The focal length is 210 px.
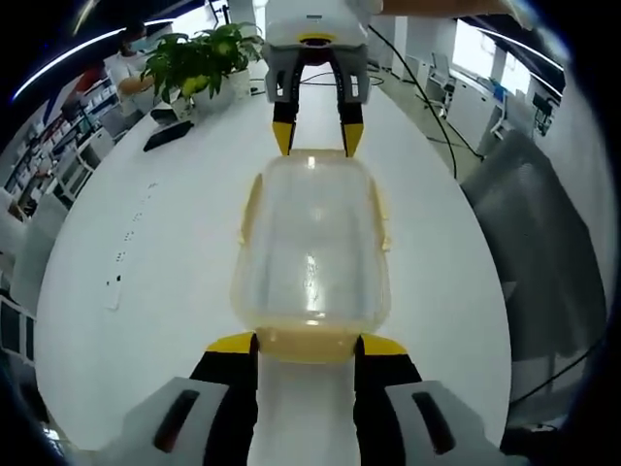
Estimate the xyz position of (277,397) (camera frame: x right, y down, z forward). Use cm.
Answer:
(-2.9, 15.1, 15.4)

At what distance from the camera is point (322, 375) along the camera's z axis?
0.544 feet

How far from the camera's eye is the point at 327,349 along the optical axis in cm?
10.5

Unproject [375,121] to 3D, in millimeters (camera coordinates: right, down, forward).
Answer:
(160, -280, 408)

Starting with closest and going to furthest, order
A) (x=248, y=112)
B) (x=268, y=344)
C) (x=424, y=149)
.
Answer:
(x=268, y=344)
(x=424, y=149)
(x=248, y=112)

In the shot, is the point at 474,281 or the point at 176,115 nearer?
the point at 474,281

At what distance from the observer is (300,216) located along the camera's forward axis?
7.84 inches

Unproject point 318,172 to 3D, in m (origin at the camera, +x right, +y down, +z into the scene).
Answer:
(0.012, -0.074, 0.216)

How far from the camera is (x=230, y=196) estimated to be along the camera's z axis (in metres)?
0.29

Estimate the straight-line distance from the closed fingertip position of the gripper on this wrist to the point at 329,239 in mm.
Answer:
83

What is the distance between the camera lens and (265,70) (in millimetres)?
809

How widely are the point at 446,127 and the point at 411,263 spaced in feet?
10.17

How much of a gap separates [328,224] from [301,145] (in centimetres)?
23.1

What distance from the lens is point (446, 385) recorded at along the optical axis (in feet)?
0.47

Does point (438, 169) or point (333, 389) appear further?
point (438, 169)

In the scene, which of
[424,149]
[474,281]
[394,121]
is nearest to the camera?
[474,281]

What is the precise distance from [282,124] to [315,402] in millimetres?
273

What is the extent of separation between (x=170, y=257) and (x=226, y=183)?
0.483 feet

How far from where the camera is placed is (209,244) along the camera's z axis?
248 millimetres

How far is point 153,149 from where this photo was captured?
43.2cm

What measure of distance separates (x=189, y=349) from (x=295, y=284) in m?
0.15

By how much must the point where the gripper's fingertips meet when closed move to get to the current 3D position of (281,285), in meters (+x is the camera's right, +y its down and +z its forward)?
(-0.019, -0.013, 0.041)

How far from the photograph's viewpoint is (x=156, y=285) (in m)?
0.22

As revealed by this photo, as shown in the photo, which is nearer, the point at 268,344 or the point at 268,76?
the point at 268,344

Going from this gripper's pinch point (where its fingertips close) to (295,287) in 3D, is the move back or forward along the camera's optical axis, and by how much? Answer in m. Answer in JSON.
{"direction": "forward", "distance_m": 0.040}

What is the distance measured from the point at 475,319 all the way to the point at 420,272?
0.10m

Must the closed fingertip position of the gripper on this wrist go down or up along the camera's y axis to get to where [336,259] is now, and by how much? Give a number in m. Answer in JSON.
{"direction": "up", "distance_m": 0.034}
